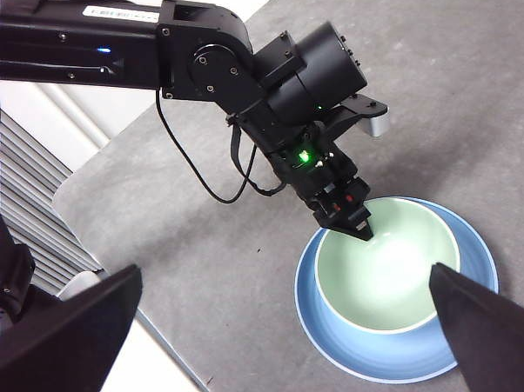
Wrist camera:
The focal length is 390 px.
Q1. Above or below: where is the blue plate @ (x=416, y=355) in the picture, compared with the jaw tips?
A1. below

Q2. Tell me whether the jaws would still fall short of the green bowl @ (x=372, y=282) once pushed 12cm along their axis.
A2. yes

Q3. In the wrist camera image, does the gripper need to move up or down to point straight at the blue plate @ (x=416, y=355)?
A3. down

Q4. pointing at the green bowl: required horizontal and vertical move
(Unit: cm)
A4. 9.0cm to the right and 17.4cm down

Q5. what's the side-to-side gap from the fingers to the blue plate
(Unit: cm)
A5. 12.0cm to the right

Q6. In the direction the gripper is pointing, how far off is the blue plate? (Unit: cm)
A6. 17.8cm

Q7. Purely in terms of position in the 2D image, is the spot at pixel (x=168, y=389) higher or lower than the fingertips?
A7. lower

